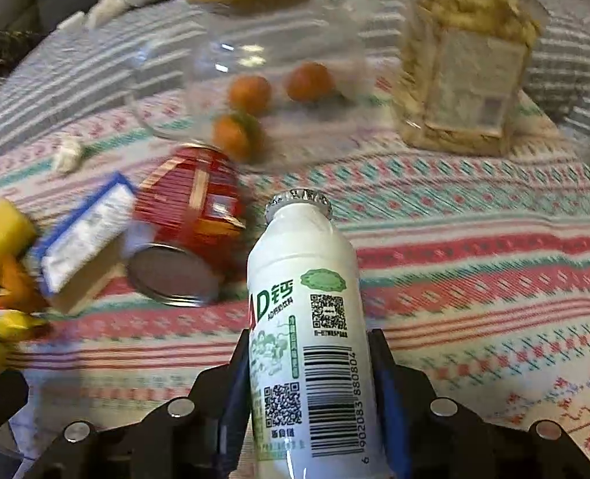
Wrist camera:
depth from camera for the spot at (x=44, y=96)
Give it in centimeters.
34.4 cm
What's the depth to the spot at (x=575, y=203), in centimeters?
20.7 cm
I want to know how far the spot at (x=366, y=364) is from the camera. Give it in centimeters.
9.2 cm
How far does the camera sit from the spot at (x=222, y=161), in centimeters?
20.3 cm
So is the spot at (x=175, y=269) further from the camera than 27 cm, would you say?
no
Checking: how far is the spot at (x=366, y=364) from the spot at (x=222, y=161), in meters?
0.150 m
